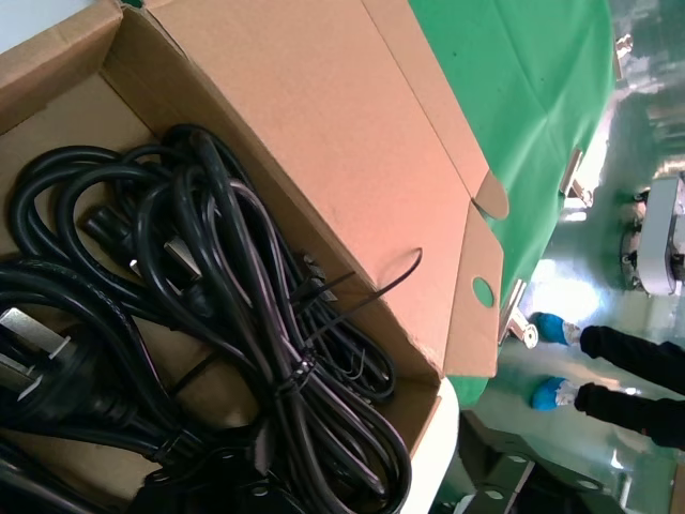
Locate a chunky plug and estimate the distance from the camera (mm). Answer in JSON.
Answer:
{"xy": [37, 347], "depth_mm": 153}

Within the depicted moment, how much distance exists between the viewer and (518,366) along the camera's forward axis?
2.053 m

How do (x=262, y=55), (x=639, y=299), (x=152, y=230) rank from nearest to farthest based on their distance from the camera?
(x=152, y=230)
(x=262, y=55)
(x=639, y=299)

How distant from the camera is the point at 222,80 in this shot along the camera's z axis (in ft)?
0.548

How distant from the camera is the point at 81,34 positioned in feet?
0.435

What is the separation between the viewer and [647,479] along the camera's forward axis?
3.453 metres

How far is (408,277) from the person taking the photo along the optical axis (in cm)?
24.5

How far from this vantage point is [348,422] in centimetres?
20.1

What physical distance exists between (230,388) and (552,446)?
259.9 cm

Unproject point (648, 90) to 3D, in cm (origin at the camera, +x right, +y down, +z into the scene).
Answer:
(250.2, -139.5, 342.0)

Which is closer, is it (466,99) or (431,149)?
(431,149)

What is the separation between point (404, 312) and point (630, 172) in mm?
3714

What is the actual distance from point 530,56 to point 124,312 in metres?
0.465

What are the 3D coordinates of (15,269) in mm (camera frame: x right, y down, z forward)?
(-117, 3, 148)

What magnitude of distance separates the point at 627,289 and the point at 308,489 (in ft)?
12.045

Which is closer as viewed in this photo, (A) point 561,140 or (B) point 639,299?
(A) point 561,140

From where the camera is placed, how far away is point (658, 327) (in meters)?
3.529

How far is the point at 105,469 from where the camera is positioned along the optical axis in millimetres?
182

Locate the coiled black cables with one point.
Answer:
(238,281)
